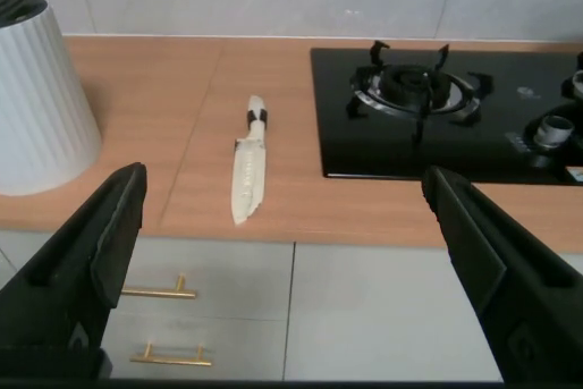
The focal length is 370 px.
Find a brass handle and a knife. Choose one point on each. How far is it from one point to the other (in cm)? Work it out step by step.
Brass handle: at (162, 293), depth ≈ 50.3 cm
Knife: at (251, 152), depth ≈ 48.9 cm
Difference across the image ≈ 22.6 cm
Depth difference = 50.3 − 48.9 = 1.4 cm
Distance = √(difference across the image² + depth difference²) = √(22.6² + 1.4²) = 22.6 cm
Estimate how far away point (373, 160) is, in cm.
49.2
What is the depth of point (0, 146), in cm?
40.4
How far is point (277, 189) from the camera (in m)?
0.454
